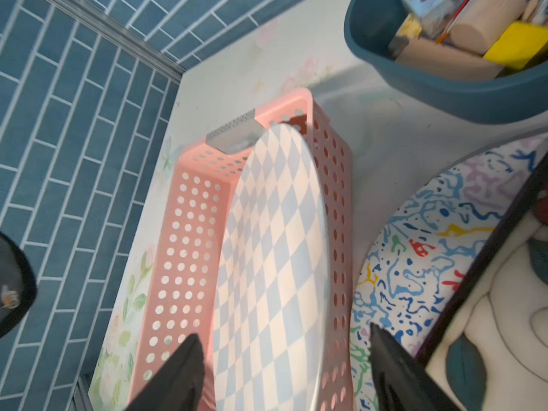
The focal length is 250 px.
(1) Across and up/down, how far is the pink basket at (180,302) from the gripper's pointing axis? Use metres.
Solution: 0.123 to the left, 0.155 down
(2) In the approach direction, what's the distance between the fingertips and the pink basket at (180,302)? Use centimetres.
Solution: 15.7
